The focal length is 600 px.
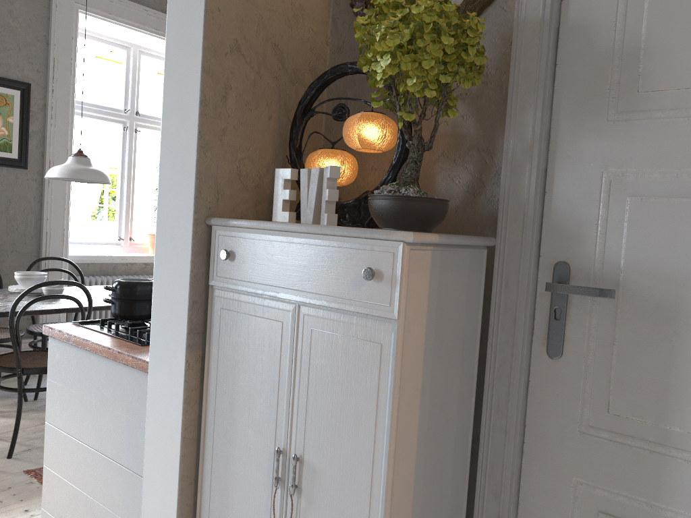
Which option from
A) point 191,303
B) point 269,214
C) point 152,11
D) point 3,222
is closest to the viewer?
point 191,303

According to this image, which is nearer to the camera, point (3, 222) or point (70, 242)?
point (3, 222)

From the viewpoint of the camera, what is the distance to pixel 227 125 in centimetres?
160

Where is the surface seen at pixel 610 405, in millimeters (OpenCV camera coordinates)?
(530, 325, 1324)

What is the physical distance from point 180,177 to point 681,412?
1315 mm

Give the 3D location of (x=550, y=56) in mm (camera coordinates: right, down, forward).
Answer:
(416, -471, 1388)

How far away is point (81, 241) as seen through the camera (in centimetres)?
510

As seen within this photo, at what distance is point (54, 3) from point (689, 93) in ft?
15.0

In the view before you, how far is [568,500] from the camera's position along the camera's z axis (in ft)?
4.54

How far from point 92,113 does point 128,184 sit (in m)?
0.66

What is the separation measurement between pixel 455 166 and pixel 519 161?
21cm

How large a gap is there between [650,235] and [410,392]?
0.61 metres

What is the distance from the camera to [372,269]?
4.01 feet

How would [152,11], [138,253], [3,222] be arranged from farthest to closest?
1. [138,253]
2. [152,11]
3. [3,222]

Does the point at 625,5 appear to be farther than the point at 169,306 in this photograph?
No

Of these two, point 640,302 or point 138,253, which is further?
point 138,253

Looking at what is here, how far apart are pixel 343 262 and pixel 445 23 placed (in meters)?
0.55

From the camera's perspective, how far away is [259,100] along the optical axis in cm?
168

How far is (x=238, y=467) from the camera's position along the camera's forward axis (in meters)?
1.51

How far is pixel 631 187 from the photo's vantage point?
51.3 inches

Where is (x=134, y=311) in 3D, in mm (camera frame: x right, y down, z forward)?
(-870, 195, 2197)

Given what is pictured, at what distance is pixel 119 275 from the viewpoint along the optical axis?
521 centimetres

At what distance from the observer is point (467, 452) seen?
1466mm
